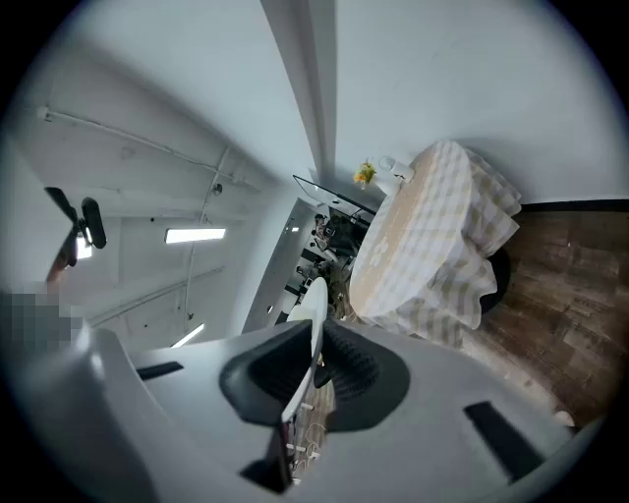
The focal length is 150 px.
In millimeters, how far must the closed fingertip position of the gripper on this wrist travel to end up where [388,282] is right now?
520

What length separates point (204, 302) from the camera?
12.157 feet

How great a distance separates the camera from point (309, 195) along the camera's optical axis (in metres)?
2.61

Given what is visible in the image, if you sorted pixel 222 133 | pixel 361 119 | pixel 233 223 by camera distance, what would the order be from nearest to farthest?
1. pixel 361 119
2. pixel 222 133
3. pixel 233 223

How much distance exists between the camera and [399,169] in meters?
0.71

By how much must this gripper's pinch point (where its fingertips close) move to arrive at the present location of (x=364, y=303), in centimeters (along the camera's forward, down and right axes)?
(55.8, 20.3, 23.0)

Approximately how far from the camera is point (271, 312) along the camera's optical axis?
15.696ft

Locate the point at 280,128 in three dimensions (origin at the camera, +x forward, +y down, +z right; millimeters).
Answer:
(922, -909, -273)

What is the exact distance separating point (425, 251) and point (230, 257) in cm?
445.6

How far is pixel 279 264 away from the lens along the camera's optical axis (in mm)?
4616

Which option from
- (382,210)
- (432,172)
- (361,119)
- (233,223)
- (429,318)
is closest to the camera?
(429,318)

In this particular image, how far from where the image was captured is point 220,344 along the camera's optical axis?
60 mm

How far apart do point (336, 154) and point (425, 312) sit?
1.45 meters

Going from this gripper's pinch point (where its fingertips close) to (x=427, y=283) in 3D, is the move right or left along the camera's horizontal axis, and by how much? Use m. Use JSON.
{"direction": "right", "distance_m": 0.296}

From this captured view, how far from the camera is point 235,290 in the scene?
3.98 meters

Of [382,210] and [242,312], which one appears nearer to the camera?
[382,210]

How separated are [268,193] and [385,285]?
3736 mm

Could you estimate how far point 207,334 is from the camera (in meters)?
3.79

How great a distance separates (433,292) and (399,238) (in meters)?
0.33

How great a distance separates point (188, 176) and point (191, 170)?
93mm

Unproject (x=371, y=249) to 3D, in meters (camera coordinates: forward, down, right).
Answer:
(0.938, 0.000, 0.359)

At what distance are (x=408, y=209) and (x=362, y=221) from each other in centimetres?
174.8

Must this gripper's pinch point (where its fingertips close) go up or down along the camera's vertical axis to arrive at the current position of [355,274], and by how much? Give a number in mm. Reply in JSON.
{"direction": "down", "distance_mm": 127}

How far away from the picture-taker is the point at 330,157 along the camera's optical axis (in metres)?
1.41

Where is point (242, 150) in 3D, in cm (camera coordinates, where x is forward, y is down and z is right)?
(196.3, -155.9, -118.2)

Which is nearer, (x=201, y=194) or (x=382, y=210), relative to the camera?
(x=382, y=210)
